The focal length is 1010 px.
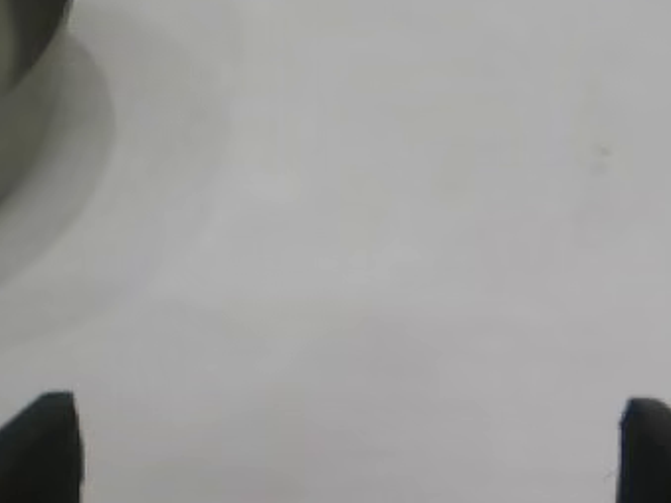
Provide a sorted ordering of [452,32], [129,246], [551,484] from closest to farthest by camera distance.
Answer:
[551,484] → [129,246] → [452,32]

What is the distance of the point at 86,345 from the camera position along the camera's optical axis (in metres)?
0.39

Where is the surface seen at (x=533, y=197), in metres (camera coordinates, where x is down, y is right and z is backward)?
(-0.024, 0.085, -0.435)

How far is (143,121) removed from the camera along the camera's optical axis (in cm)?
46.4

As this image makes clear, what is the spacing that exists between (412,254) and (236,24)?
168 mm

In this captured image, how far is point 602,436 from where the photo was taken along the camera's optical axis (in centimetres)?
36.5

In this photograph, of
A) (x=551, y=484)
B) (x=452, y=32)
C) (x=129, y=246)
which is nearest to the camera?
(x=551, y=484)

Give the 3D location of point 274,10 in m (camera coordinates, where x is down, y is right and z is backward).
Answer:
(-0.123, -0.031, -0.514)

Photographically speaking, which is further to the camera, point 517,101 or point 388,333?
point 517,101

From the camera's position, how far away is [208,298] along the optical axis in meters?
0.40

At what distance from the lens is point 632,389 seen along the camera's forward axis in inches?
14.84

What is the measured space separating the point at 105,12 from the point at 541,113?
22.4cm

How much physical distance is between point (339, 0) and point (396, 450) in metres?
0.26

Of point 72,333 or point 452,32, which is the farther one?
point 452,32

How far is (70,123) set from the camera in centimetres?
46.3

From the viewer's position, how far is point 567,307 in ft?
1.31

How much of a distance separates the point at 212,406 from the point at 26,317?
0.08m

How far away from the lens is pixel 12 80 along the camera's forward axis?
0.46 m

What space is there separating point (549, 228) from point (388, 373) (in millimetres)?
99

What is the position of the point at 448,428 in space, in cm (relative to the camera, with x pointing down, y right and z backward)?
(6.3, 4.0, -36.7)

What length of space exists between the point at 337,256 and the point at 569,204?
103 mm

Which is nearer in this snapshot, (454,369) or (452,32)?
(454,369)

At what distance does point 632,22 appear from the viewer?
1.666 ft
